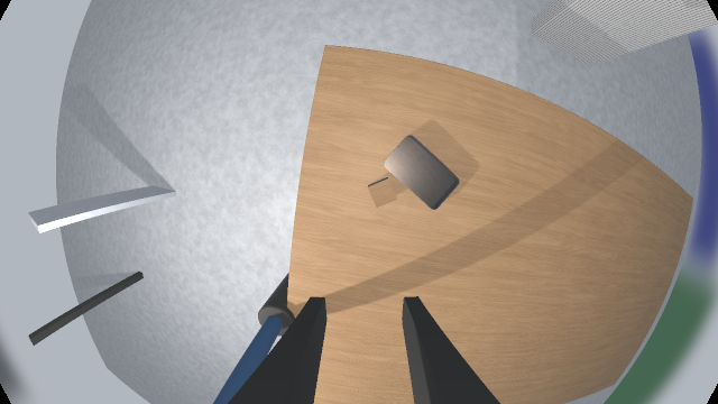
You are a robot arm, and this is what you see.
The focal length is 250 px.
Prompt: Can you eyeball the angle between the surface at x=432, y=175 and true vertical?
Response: 90 degrees

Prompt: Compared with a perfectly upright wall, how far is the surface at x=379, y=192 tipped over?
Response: 90 degrees

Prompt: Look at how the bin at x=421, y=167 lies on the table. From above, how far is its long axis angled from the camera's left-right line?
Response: 41 degrees

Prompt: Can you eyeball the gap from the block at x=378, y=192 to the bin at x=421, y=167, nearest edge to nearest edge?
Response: 1.0 cm

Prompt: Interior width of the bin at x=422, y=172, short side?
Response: 7.1 cm

